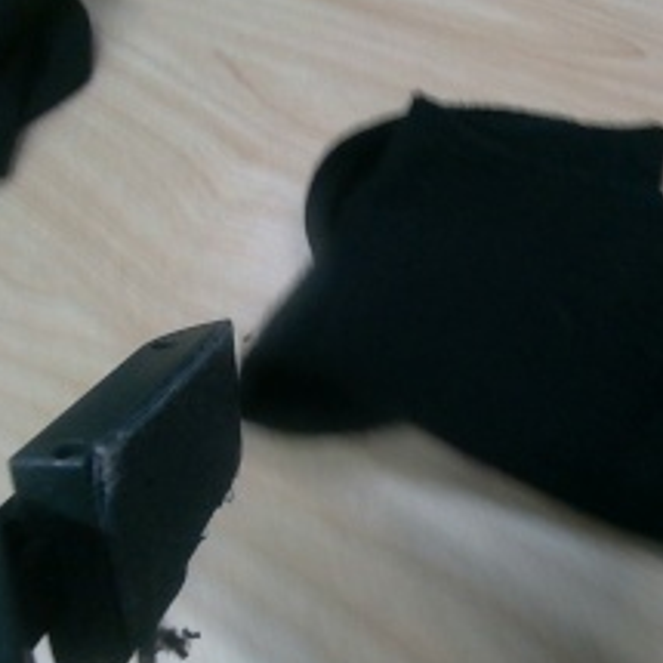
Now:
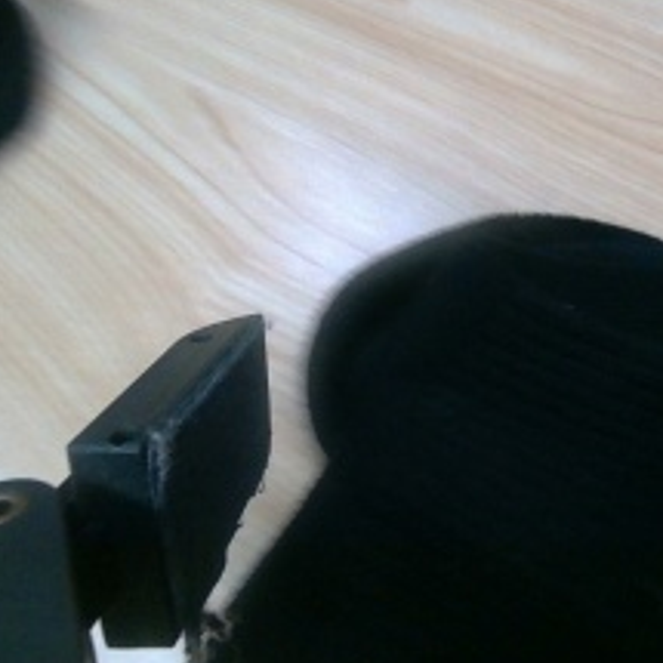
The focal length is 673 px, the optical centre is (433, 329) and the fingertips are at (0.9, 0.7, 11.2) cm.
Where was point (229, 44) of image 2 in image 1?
[242, 18]
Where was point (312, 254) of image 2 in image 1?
[307, 147]
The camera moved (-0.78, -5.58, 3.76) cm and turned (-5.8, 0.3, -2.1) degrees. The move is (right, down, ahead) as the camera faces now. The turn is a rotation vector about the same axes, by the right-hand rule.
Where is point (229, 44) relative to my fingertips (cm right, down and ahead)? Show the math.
Same point in image 1: (242, 18)
Lens distortion: small
With the camera's turn undone = (242, 18) rotated by (5.8, -0.3, 2.1) degrees = (241, -77)
Parallax in y = -77 - 44 = -121 px
Pixels from centre = -77 - 329 = -406 px
Depth = (focal length × move down - pixels from centre × move ahead) / parallax = (673 × (-5.58) - (-406) × 3.76) / (-121) = (-3755.34 - (-1526.56)) / (-121) = -2228.78 / (-121) = 18.4 cm
Right of the camera = (x - centre x) × depth / focal length = (229 - 433) × 18.4 / 673 = -5.6 cm
Down from the camera = (y - centre y) × depth / focal length = (44 - 329) × 18.4 / 673 = -7.8 cm
From the fingertips = (right, down, depth) - fingertips = (-5.6, -7.8, 18.4) - (0.9, 0.7, 11.2) = (-6.5, -8.5, 7.2) cm
Is that point where the fingertips would close? no
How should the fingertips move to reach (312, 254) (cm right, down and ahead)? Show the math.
Same point in image 1: (307, 147)
Lens distortion: small
With the camera's turn undone = (307, 147) rotated by (5.8, -0.3, 2.1) degrees = (307, 67)
Parallax in y = 67 - 254 = -187 px
Pixels from centre = 67 - 329 = -262 px
Depth = (focal length × move down - pixels from centre × move ahead) / parallax = (673 × (-5.58) - (-262) × 3.76) / (-187) = (-3755.34 - (-985.12)) / (-187) = -2770.22 / (-187) = 14.8 cm
Right of the camera = (x - centre x) × depth / focal length = (312 - 433) × 14.8 / 673 = -2.7 cm
Down from the camera = (y - centre y) × depth / focal length = (254 - 329) × 14.8 / 673 = -1.6 cm
From the fingertips = (right, down, depth) - fingertips = (-2.7, -1.6, 14.8) - (0.9, 0.7, 11.2) = (-3.6, -2.3, 3.6) cm
Is that point where the fingertips would close? no
